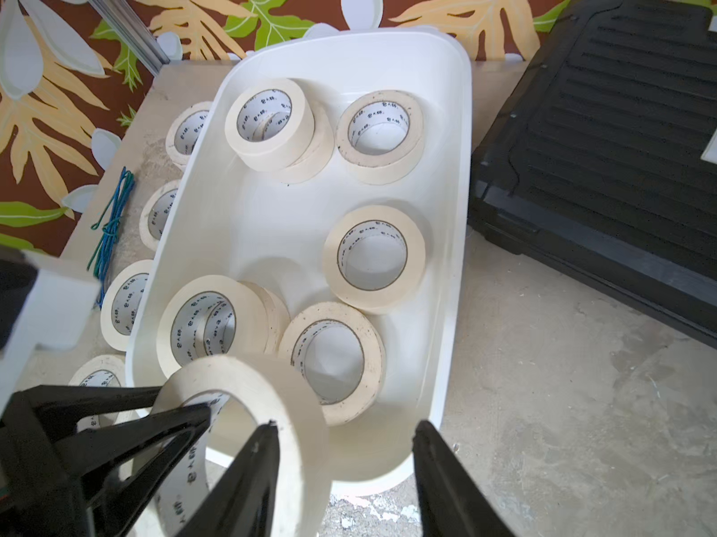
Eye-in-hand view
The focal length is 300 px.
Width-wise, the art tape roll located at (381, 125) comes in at 110 millimetres.
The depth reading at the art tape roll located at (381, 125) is 435 millimetres.
